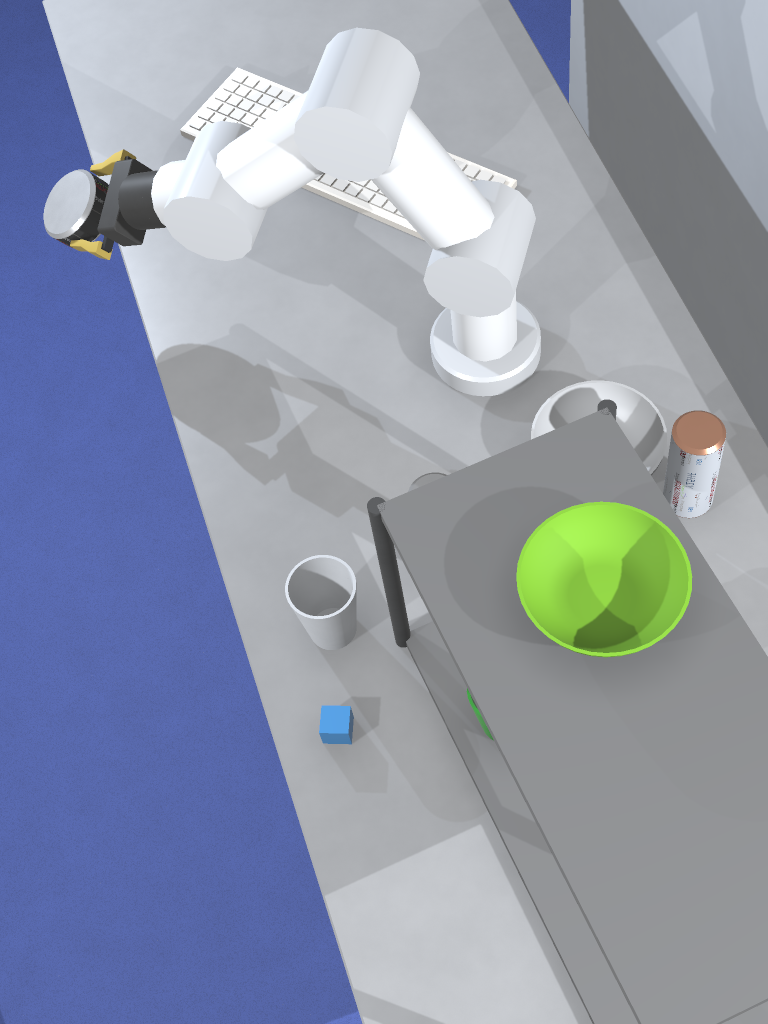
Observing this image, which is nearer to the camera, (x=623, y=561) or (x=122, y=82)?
(x=623, y=561)

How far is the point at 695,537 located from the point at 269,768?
102.3 centimetres

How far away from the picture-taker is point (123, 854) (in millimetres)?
2239

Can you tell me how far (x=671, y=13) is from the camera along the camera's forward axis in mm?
1969

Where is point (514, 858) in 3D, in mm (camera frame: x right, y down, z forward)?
(123, 326, 1327)

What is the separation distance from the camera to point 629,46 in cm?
216.9

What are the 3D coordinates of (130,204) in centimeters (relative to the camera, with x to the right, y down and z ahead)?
(-27.2, -33.0, 151.3)

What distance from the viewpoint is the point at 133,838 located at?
7.383 ft

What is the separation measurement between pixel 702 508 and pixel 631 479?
30.0cm

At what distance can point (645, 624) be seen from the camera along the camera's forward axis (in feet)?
3.731

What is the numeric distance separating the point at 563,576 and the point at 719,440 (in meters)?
0.314

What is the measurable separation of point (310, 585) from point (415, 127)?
46.5 cm

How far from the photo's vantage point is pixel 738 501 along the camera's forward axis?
1.510 m

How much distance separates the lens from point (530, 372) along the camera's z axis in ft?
5.267

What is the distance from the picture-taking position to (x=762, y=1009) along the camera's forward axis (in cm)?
123.9

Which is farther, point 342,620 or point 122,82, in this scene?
point 122,82

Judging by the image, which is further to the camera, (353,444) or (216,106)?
(216,106)
